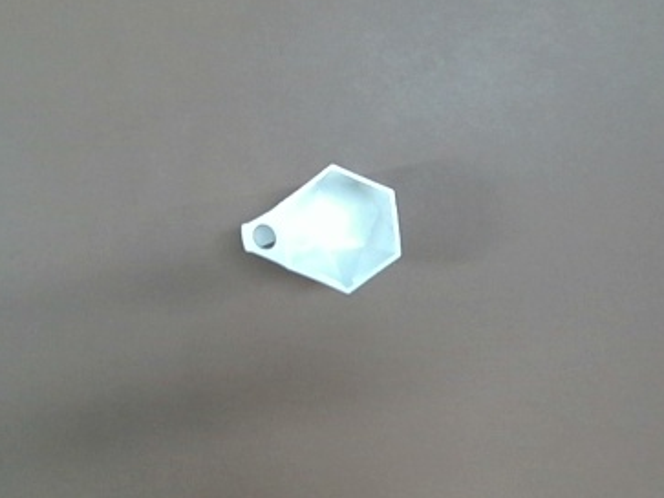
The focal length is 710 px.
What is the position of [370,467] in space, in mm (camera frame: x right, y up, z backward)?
(33, -189, -602)

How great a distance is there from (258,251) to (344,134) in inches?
4.47

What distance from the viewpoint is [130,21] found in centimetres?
55.3

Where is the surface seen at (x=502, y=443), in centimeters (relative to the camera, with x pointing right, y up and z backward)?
(14.7, -16.8, -59.3)

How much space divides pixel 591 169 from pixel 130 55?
14.47 inches

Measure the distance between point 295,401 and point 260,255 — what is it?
0.128 metres

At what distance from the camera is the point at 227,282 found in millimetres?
583

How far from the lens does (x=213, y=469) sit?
607 millimetres

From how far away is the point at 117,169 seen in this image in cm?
57.2

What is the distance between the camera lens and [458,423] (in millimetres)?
592

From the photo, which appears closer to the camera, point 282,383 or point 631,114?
point 631,114

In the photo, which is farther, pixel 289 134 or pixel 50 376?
pixel 50 376

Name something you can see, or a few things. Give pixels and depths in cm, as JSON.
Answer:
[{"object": "cup", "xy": [339, 229], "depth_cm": 53.9}]

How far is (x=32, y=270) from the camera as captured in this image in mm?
587

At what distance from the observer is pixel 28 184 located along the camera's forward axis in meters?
0.576

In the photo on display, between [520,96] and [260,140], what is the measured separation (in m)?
0.205

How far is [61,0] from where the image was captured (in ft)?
1.815

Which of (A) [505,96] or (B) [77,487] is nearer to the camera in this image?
(A) [505,96]
